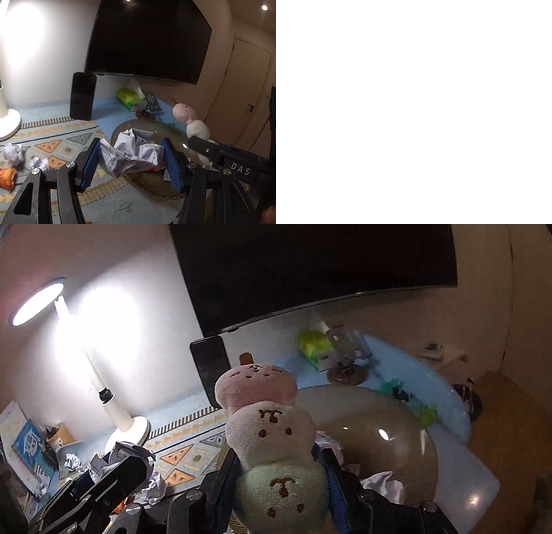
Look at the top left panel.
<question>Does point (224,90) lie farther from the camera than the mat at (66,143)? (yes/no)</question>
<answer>yes</answer>
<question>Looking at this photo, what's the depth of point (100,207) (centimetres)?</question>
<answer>18.3 cm</answer>
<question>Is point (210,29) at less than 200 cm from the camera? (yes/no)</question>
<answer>yes</answer>
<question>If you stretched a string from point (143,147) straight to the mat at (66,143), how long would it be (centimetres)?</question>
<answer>27.9 cm</answer>
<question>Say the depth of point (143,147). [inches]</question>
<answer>4.1 in</answer>
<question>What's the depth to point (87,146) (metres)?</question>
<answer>0.311 m</answer>
